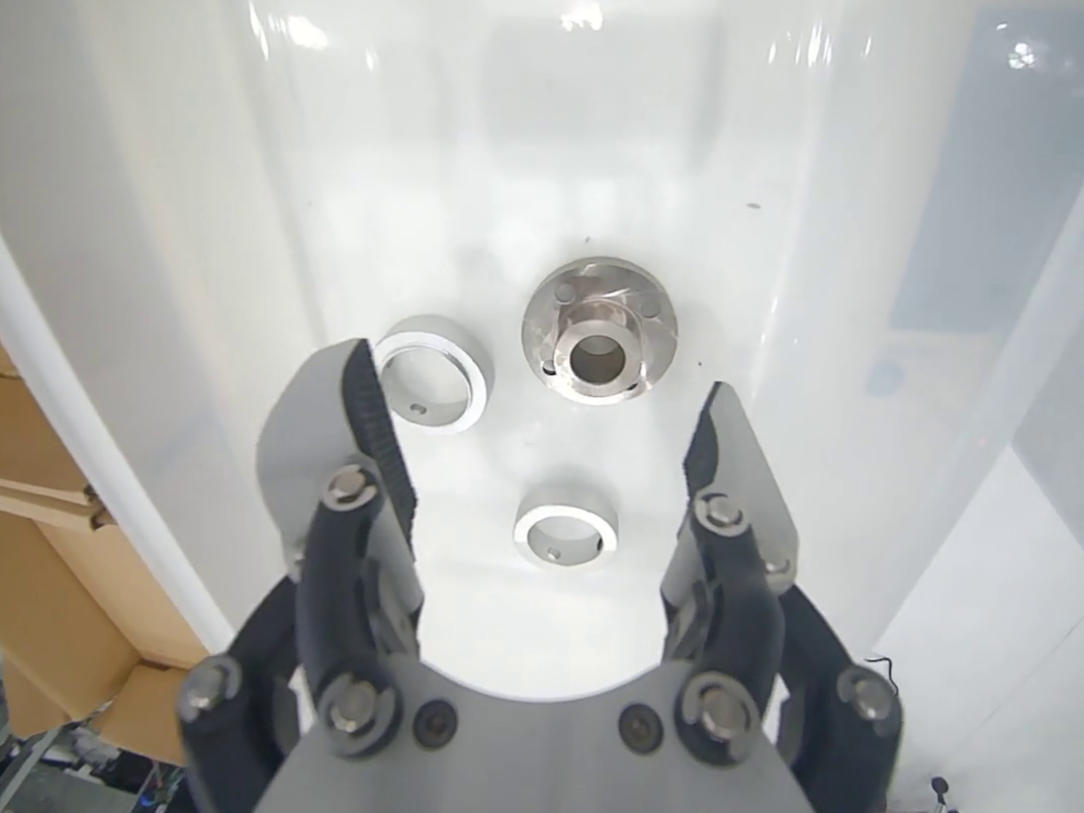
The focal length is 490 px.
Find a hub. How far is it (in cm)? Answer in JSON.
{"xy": [601, 343], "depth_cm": 16.1}
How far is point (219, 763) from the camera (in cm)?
6.0
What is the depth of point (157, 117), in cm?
16.1
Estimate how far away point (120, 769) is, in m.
2.871
